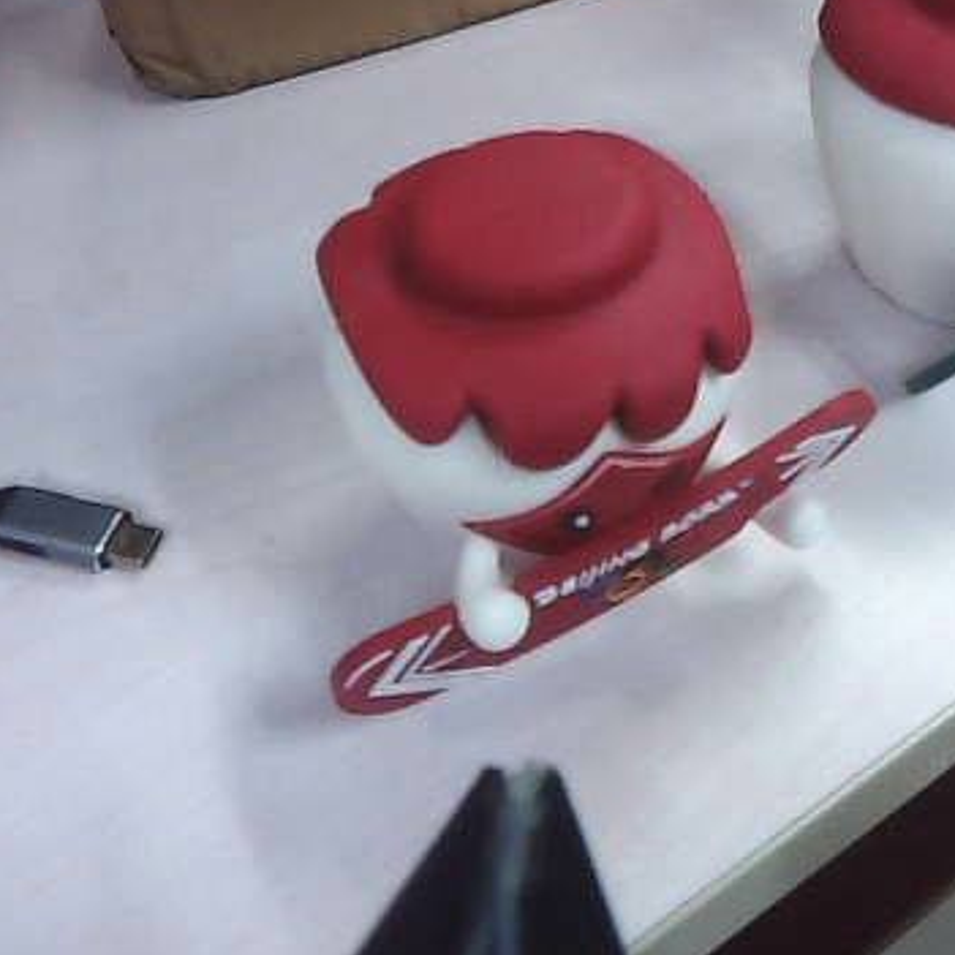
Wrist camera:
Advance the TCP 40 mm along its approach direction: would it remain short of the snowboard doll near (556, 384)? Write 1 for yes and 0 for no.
1

